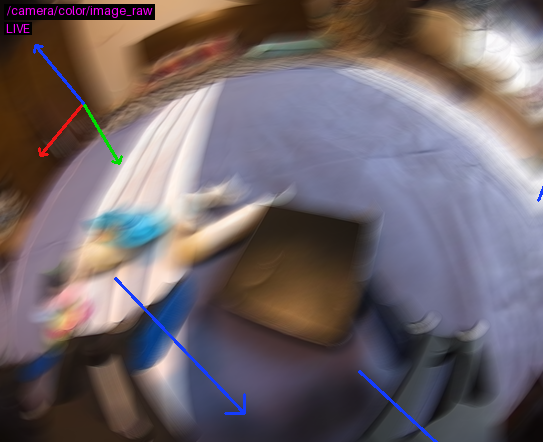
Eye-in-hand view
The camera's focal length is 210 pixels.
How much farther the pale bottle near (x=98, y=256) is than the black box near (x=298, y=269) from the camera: 0.039 m.
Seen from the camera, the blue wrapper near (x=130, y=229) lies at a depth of 0.144 m.
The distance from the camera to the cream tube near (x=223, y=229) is 0.145 m.
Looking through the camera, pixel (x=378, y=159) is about 0.190 m away.
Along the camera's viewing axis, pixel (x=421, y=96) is 0.338 m out.
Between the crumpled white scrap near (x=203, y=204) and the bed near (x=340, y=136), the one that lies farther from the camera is the bed.
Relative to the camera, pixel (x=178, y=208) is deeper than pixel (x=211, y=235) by 0.048 m.
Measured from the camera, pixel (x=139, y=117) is 0.634 m away.
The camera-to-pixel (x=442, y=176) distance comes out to 0.169 m.
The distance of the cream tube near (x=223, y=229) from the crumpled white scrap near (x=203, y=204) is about 0.036 m.
